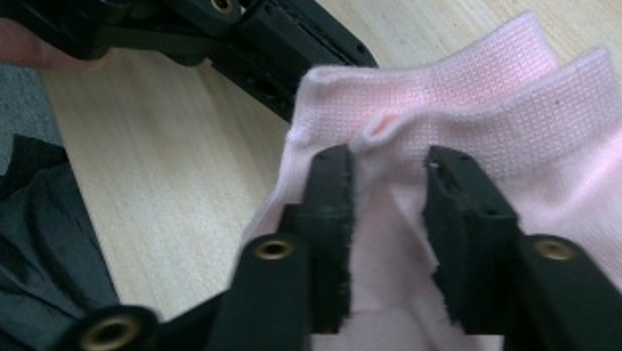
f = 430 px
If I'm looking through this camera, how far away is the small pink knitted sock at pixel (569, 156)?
88 mm

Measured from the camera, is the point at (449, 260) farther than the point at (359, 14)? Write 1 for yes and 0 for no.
0

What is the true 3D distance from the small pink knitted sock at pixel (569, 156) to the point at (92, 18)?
99 mm

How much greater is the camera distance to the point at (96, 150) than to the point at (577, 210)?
56 mm

